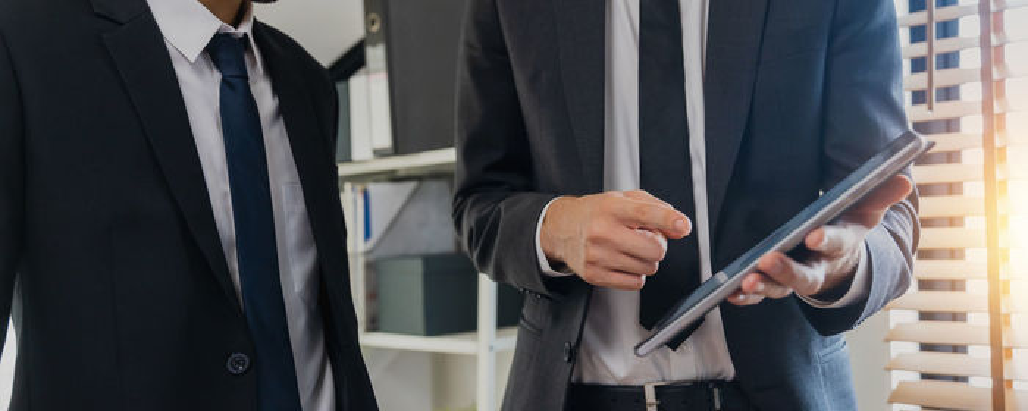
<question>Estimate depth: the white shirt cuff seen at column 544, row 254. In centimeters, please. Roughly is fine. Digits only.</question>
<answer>109</answer>
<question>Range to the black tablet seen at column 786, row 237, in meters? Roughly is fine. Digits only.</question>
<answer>0.88</answer>
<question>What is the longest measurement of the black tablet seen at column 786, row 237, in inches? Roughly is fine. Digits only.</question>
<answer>9</answer>
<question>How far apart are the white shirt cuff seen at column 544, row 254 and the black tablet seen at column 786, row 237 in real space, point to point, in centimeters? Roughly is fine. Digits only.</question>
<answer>26</answer>
